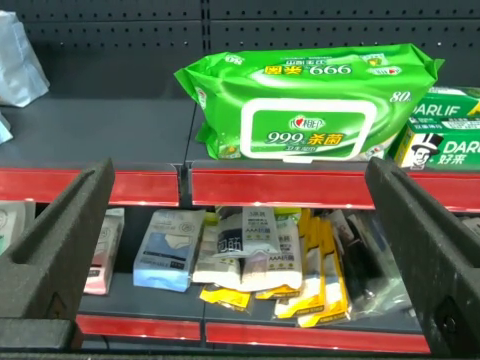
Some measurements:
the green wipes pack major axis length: 187 millimetres
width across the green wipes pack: 104 millimetres
